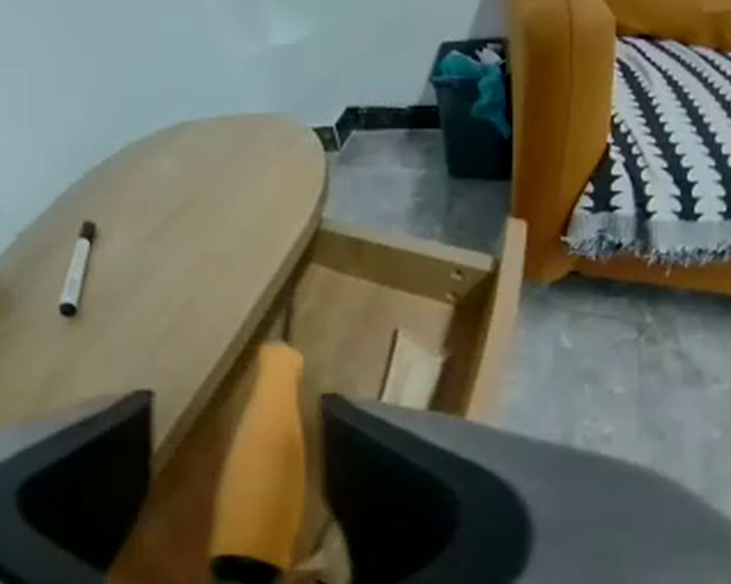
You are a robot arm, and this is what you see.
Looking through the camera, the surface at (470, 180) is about 36.7in away.
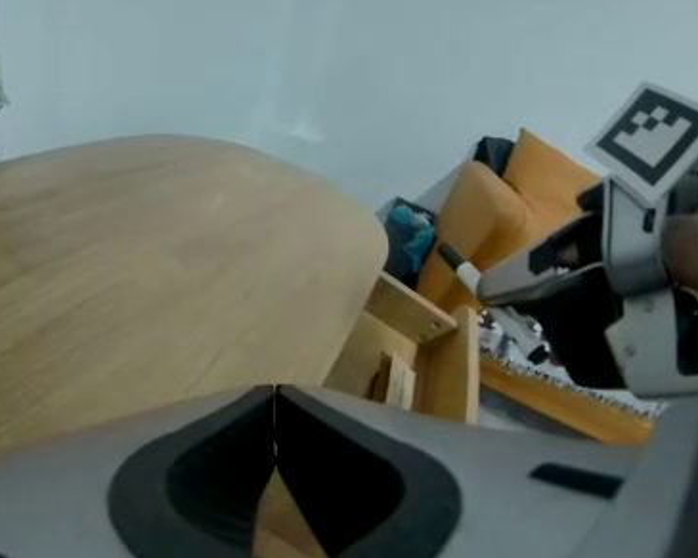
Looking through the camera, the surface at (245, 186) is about 14.8in away.
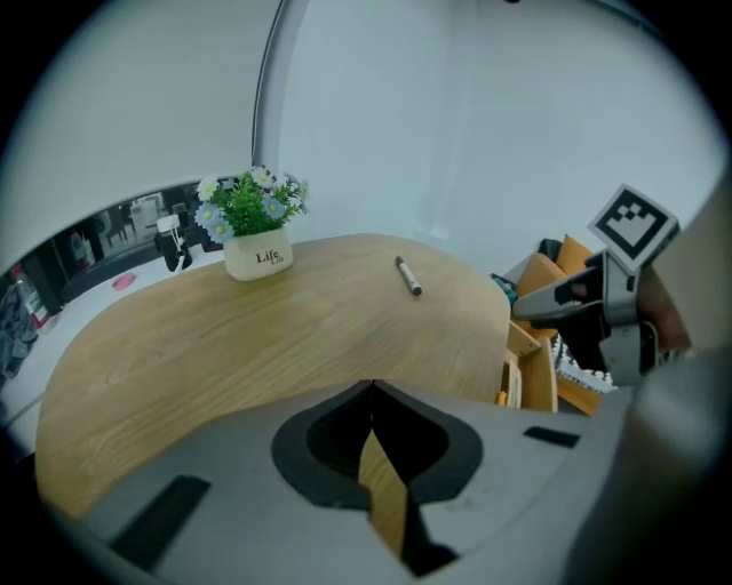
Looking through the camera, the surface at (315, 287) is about 10.8in away.
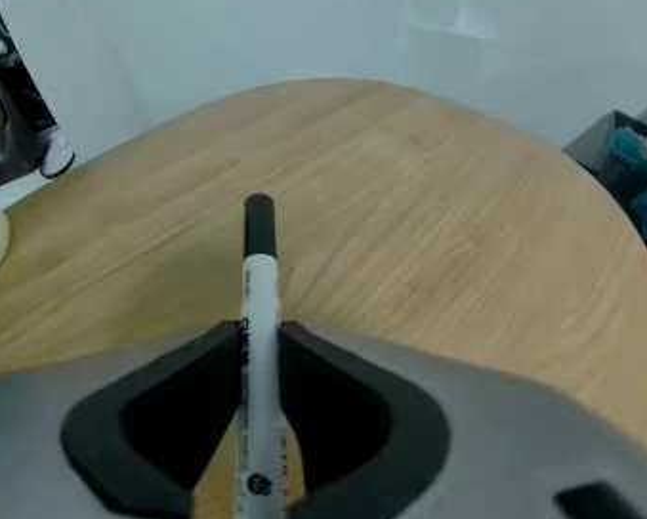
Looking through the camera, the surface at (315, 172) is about 8.8in away.
